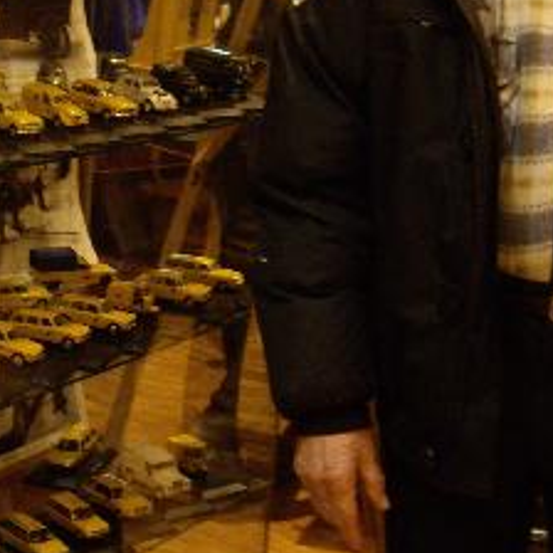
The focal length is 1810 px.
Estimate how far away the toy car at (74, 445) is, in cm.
232.2
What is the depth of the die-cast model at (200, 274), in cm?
225.0
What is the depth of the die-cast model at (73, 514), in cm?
209.8
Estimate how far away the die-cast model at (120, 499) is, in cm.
217.2
